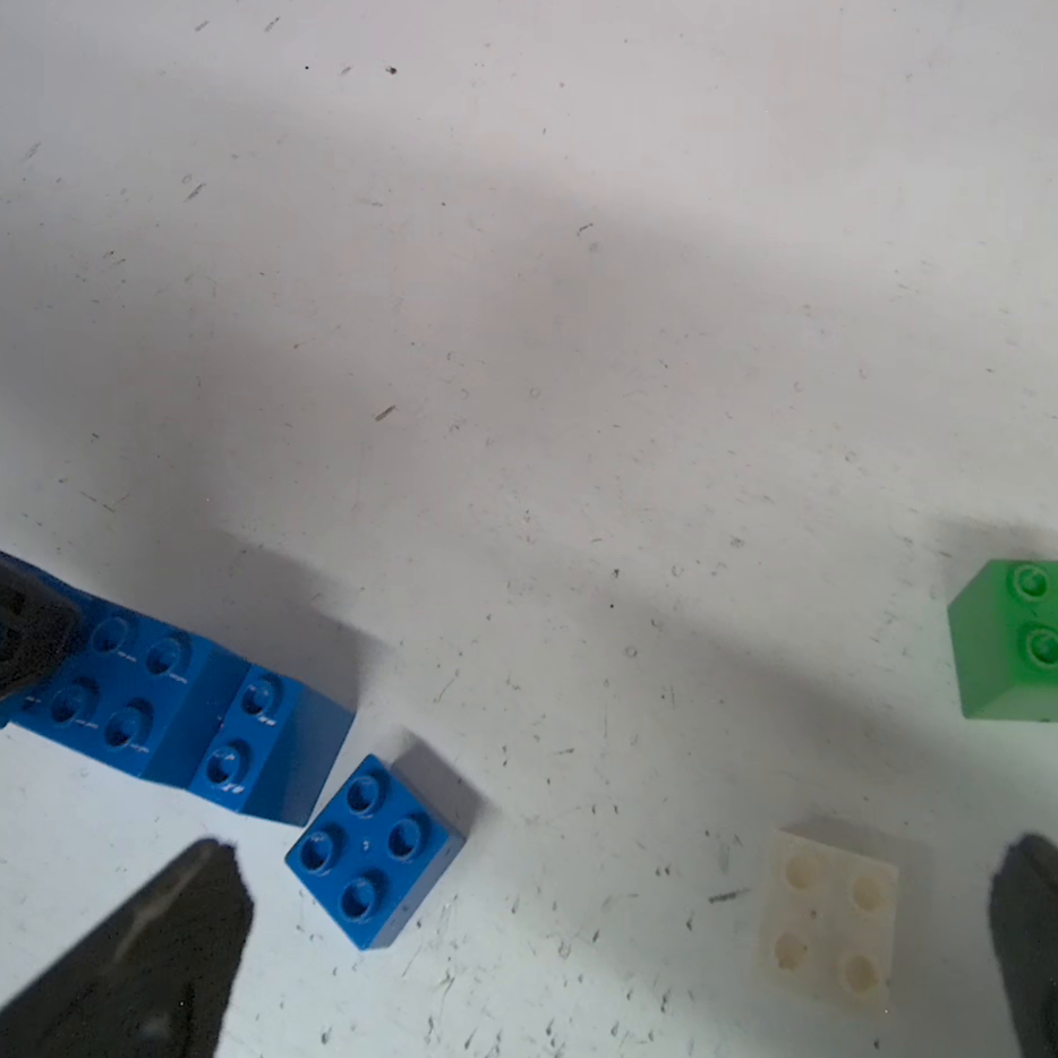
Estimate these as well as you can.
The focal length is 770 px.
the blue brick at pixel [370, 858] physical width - 35 millimeters.
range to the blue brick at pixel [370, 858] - 199 millimeters.
